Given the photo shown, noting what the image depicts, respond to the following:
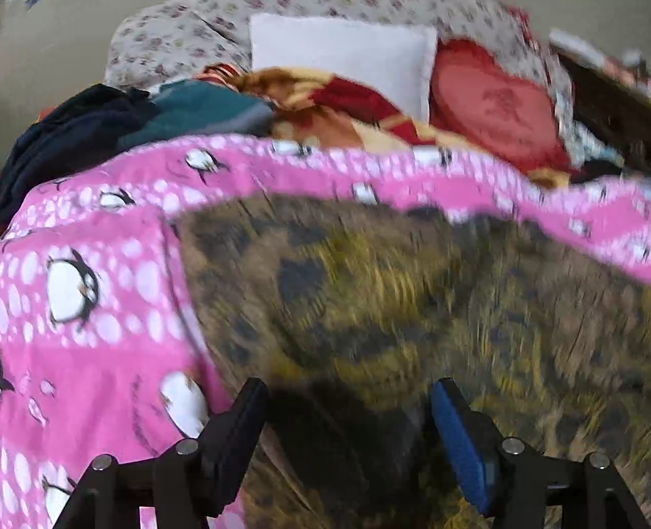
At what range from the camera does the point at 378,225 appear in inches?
6.96

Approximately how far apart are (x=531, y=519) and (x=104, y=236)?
0.775ft

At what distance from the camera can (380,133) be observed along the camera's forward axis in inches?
17.86

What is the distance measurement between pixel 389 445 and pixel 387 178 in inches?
11.99

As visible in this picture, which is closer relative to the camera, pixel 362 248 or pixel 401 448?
pixel 401 448

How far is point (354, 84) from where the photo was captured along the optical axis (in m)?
0.463

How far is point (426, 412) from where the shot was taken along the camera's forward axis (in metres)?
0.128

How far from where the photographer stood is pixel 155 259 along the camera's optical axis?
0.154m

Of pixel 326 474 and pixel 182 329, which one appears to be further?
pixel 182 329

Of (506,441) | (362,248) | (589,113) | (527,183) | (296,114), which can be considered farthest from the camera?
(589,113)

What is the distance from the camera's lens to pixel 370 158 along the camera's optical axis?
371 mm

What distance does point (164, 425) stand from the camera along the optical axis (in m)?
0.128

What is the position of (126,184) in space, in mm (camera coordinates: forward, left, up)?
(263, 200, 85)

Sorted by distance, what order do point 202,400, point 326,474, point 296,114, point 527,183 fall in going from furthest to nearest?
point 296,114 → point 527,183 → point 202,400 → point 326,474

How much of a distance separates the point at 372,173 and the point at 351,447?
307 millimetres

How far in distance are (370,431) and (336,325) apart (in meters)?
0.051

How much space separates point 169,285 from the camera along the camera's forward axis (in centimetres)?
15.0

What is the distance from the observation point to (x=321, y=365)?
13.5 centimetres

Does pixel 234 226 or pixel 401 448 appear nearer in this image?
pixel 401 448

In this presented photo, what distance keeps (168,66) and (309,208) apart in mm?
666

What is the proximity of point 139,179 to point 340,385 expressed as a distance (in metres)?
0.279

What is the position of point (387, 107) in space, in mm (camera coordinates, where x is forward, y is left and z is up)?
(480, -99, 269)

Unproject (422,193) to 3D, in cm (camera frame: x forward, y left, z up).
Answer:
(33.8, -10.7, 8.2)
